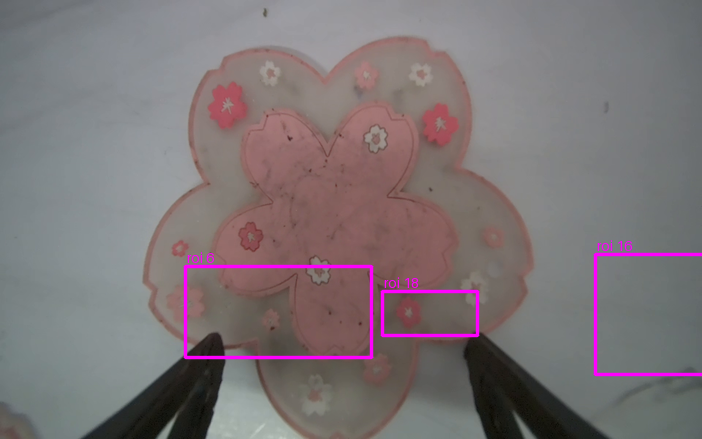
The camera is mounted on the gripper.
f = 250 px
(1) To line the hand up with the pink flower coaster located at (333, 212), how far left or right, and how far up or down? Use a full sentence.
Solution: The planar move that aligns the end effector with the pink flower coaster located at (333, 212) is 2 mm left and 40 mm up.
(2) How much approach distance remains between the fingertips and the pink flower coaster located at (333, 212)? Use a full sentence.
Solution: Along the gripper's pointing direction, the pink flower coaster located at (333, 212) lies ahead of the fingertips by 30 mm.
